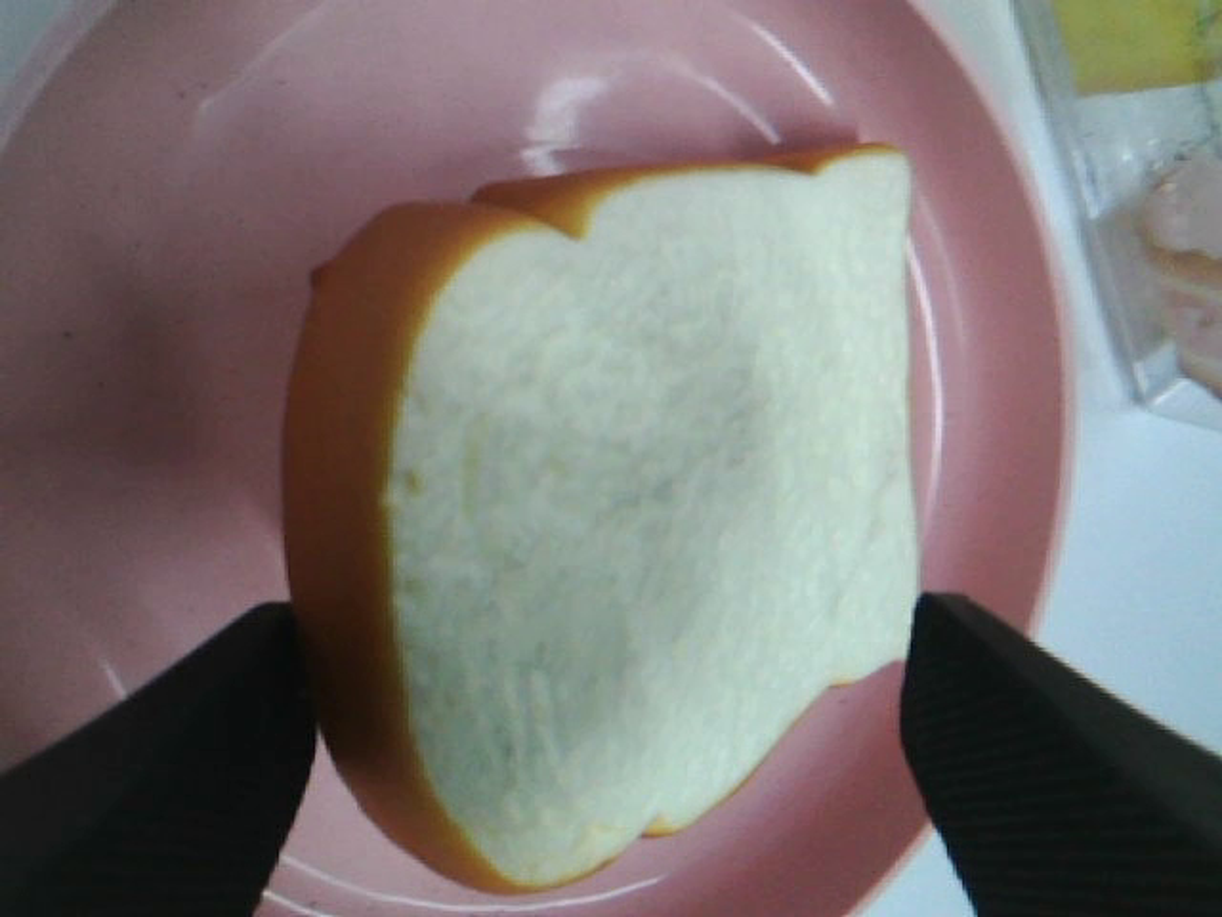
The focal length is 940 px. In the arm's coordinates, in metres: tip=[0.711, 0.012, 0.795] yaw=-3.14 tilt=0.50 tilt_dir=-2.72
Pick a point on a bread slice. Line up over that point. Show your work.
Bread slice: pixel (600, 526)
Where the gripper would land: (602, 660)
Gap right in the picture ~ 0.000 m
Gap up in the picture ~ 0.018 m
Picture right, in the arm's axes = (cos(yaw), sin(yaw)) = (cos(-3.14), sin(-3.14)) = (-1.000, -0.002)
Picture up, in the arm's axes = (-sin(yaw), cos(yaw)) = (0.002, -1.000)
Move = gap right * picture right + gap up * picture up = 0.000 * (-1.000, -0.002) + 0.018 * (0.002, -1.000) = (0.000, -0.018) m
Goal = tip + move = (0.711, 0.012) + (0.000, -0.018) = (0.711, -0.006) m
Length of the move = sqrt(0.000**2 + (-0.018)**2) = 0.018 m
Lined up before moving (within 0.02 m)? 0.018 < 0.02, so yes
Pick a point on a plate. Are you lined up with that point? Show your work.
Plate: pixel (205, 148)
Where the gripper would land: (602, 660)
Gap right in the picture ~ -0.039 m
Gap up in the picture ~ 0.067 m
Picture right, in the arm's axes = (cos(yaw), sin(yaw)) = (cos(-3.14), sin(-3.14)) = (-1.000, -0.002)
Picture up, in the arm's axes = (-sin(yaw), cos(yaw)) = (0.002, -1.000)
Move = gap right * picture right + gap up * picture up = -0.039 * (-1.000, -0.002) + 0.067 * (0.002, -1.000) = (0.039, -0.067) m
Goal = tip + move = (0.711, 0.012) + (0.039, -0.067) = (0.750, -0.055) m
Length of the move = sqrt(0.039**2 + (-0.067)**2) = 0.078 m
Lined up (within 0.02 m)? 0.078 >= 0.02, so no
